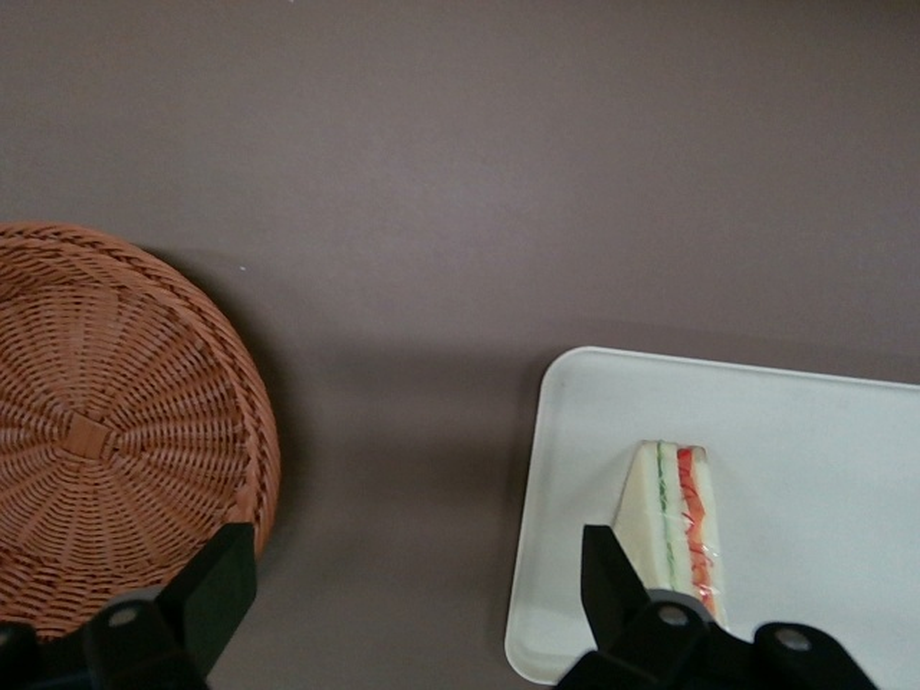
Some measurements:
Input: How far must the arm move sideways so the gripper is aligned with the round reddish-brown wicker basket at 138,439? Use a full sentence.
Output: The lateral shift required before the jaws line up with the round reddish-brown wicker basket is 21.9 cm left.
Input: Say whether the arm needs to shift left or right to align with the tray at 812,453. Use a full sentence.
Output: With respect to the fingers, the tray at 812,453 is located on the right.
Input: Given the gripper's current pointing direction, how far ahead of the fingertips is the tray at 812,453? Use a full sentence.
Output: The approach-axis offset between the TCP and the tray at 812,453 is 24.3 cm.
Input: What advance is still needed to bring the fingertips level with the round reddish-brown wicker basket? Use a full sentence.
Output: Along where the gripper points, the separation between its tips and the round reddish-brown wicker basket is 22.9 cm.
